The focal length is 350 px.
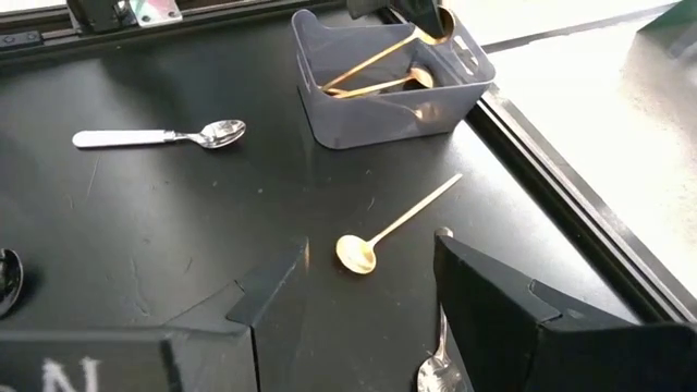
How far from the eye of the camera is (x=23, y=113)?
1.166 feet

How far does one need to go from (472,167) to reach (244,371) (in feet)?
1.260

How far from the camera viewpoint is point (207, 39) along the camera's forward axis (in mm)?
451

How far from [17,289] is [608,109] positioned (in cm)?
229.7

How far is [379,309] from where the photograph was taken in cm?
30.5

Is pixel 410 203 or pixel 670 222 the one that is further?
pixel 670 222

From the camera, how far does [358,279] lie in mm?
316

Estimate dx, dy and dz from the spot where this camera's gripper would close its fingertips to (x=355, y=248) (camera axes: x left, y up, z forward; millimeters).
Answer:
(2, -31, 205)

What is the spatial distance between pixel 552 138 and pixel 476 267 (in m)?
1.845

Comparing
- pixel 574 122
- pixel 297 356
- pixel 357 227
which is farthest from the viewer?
pixel 574 122

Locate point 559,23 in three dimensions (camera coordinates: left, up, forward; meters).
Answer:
(-1.327, 1.056, 2.181)

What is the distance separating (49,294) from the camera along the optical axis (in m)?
0.274

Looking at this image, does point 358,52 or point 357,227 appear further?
point 358,52

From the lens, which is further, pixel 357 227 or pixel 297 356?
pixel 357 227

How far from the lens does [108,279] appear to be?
286 mm

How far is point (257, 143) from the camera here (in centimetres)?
37.7

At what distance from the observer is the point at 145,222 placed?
31.5cm

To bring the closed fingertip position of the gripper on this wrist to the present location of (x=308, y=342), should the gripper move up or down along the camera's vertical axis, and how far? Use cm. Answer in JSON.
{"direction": "down", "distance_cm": 10.1}

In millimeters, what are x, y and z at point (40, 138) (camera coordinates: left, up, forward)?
(299, 53, 343)

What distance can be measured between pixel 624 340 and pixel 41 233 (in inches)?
15.27

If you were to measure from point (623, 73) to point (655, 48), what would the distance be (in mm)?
431

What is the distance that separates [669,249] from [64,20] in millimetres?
1968

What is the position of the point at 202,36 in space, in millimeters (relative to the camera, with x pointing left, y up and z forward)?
(186, 202, 453)

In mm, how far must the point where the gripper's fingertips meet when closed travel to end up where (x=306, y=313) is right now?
207

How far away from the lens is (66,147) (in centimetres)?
34.3

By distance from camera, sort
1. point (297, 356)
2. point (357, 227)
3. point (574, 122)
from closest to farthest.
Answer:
point (297, 356) < point (357, 227) < point (574, 122)

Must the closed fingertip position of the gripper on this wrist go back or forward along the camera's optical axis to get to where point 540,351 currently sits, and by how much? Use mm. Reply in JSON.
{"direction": "back", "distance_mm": 50}
